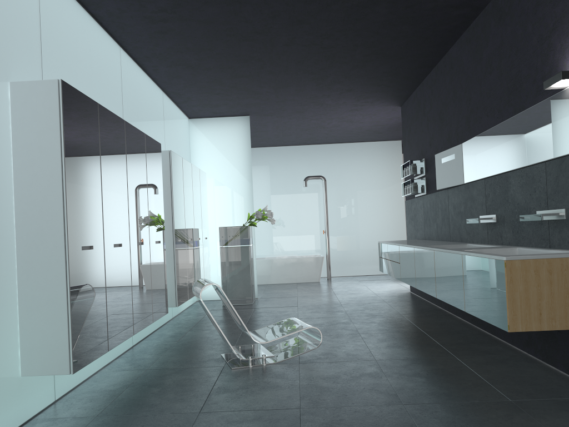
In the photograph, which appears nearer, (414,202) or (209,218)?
(414,202)

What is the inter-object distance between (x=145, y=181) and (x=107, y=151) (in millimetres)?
1135

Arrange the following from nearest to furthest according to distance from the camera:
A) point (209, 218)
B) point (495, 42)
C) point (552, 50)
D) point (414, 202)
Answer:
point (552, 50) < point (495, 42) < point (414, 202) < point (209, 218)

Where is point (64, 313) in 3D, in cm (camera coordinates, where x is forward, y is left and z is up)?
(368, 164, -67)

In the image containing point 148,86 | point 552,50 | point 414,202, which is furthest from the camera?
point 414,202

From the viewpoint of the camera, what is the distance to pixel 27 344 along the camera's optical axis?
3683mm

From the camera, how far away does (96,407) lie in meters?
3.99

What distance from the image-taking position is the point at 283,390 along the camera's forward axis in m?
4.18

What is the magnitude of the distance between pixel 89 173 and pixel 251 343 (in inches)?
115

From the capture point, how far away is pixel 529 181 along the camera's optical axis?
471 centimetres

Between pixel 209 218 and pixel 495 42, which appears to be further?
pixel 209 218

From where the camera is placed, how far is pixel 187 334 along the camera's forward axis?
6.78 meters

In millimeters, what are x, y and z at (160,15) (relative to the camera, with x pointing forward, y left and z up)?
(5416, 1365, 2296)

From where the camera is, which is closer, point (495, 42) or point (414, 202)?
point (495, 42)

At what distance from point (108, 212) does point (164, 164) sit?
256 centimetres

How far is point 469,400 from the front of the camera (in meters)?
3.74

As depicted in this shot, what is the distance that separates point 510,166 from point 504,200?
1.34ft

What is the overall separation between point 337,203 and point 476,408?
10544 millimetres

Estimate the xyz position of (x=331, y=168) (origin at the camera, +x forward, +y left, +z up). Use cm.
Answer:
(1396, -133, 159)

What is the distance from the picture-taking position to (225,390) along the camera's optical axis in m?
4.25

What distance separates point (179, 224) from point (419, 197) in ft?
14.2

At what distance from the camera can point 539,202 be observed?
4536 mm

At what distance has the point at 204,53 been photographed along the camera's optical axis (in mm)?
6622
